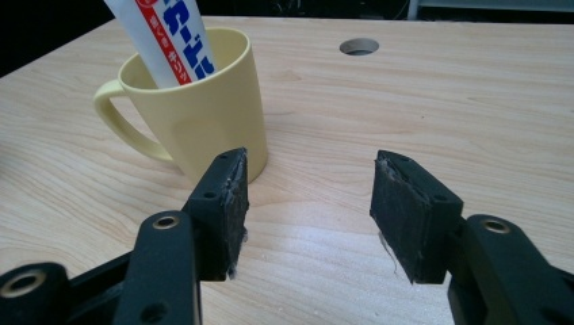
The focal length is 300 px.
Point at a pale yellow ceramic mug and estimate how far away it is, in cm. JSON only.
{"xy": [202, 115], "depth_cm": 17.6}
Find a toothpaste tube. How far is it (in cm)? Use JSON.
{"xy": [161, 23], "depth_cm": 15.7}
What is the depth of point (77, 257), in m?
0.22
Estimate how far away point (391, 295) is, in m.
0.17
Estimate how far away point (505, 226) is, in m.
0.07
